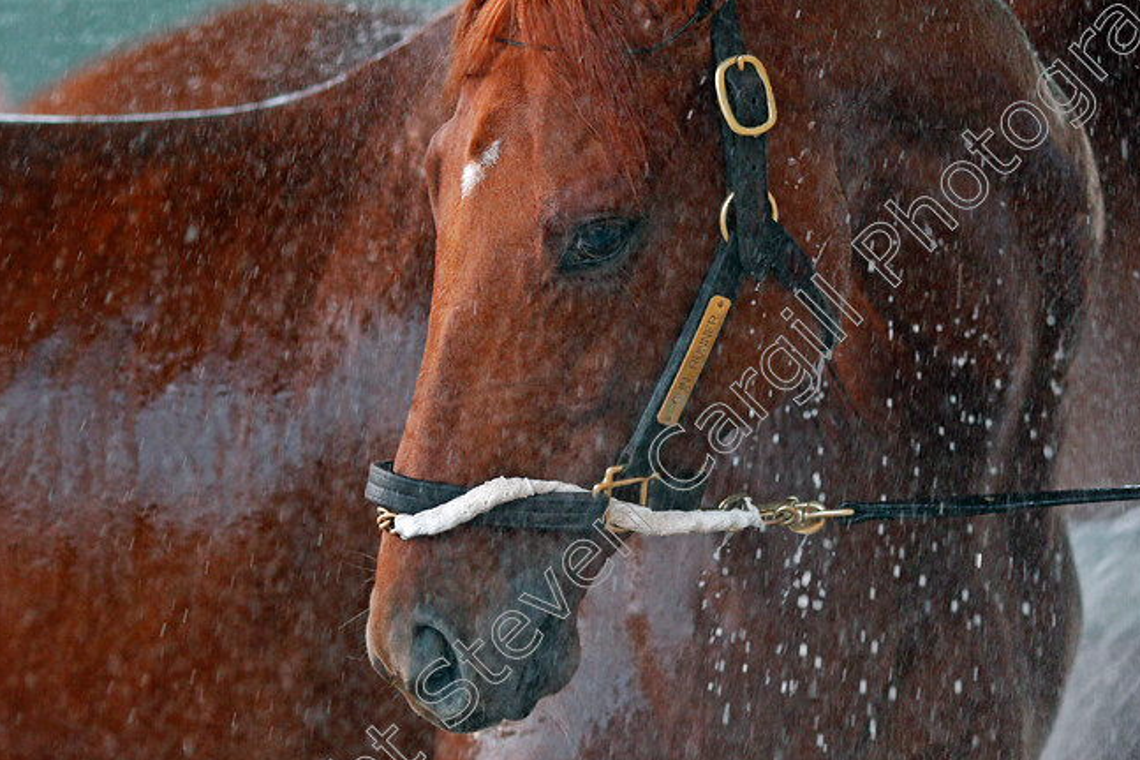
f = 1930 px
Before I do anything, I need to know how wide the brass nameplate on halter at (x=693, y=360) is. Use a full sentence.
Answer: The brass nameplate on halter at (x=693, y=360) is roughly 17 mm across.
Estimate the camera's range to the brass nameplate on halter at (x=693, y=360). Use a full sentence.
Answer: The brass nameplate on halter at (x=693, y=360) sits 1400 mm from the camera.
